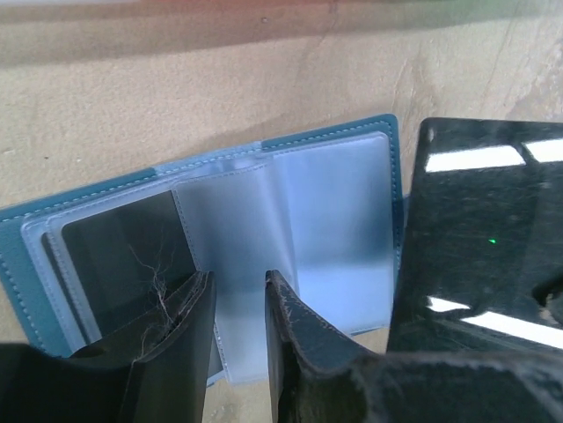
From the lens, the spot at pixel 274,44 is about 14.9 cm away.
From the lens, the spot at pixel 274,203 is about 15.6 cm away.
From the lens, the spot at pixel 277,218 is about 15.9 cm away.
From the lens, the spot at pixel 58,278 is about 12.7 cm away.
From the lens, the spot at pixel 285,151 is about 15.9 cm away.
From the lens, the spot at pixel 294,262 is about 17.0 cm away.
